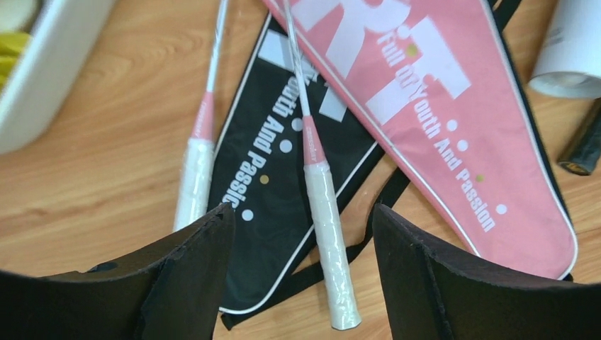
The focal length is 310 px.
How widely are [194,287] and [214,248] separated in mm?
20

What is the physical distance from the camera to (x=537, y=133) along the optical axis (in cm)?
31.3

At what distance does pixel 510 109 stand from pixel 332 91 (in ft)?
0.603

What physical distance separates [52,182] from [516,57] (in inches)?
19.73

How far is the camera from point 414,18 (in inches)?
11.58

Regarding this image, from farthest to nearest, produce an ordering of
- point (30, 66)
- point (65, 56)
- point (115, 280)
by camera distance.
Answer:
point (65, 56) > point (30, 66) > point (115, 280)

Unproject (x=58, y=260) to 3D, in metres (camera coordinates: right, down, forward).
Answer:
(-0.248, 0.088, 0.303)

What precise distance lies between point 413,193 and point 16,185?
40.2 centimetres

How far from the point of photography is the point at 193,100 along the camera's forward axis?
0.310 meters

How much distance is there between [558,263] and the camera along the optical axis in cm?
31.7

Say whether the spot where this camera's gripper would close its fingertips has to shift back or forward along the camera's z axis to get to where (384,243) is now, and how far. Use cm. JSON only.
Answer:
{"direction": "back", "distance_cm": 2.3}

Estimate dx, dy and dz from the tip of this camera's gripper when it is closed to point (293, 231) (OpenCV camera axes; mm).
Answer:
(-12, 40, 155)

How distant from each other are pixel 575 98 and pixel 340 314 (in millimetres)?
346

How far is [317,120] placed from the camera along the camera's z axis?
307 millimetres

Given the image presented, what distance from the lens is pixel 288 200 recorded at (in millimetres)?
305

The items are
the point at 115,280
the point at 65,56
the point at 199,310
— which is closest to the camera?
the point at 115,280

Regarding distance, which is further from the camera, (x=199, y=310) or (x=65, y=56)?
(x=65, y=56)

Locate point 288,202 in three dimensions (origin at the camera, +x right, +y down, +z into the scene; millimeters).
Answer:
(-17, 29, 305)

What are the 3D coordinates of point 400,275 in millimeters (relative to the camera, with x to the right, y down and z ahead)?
(32, 35, 105)

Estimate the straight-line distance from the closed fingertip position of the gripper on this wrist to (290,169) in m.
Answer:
0.159

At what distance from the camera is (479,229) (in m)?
0.312

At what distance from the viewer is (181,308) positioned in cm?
8.5

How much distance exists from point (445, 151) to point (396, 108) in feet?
0.225

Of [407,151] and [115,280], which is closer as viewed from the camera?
[115,280]

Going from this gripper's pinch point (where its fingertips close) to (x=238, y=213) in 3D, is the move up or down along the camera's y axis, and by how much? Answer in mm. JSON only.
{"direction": "down", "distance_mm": 22}

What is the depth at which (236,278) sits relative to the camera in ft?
0.968
